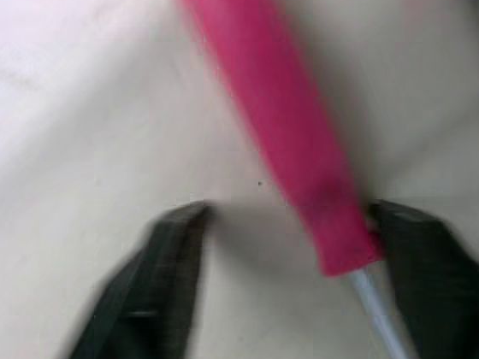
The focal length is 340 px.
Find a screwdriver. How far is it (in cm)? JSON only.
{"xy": [274, 133], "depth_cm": 8.5}
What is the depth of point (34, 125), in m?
0.097
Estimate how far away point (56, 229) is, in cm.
10.5
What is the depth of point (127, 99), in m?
0.094
